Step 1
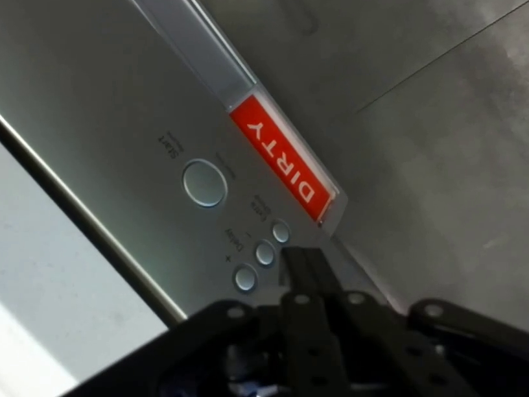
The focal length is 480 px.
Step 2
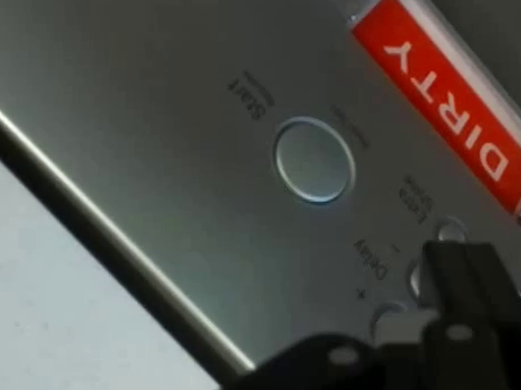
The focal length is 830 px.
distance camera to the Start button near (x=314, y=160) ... 7.9 in
